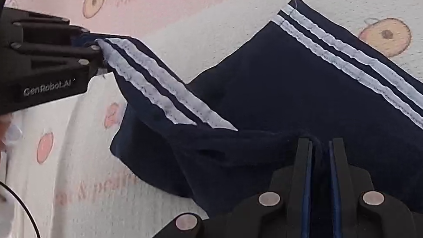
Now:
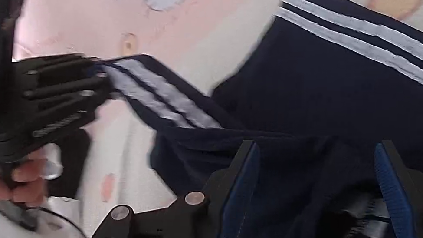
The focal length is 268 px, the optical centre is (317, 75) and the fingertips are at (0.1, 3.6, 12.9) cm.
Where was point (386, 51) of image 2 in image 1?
[376, 81]
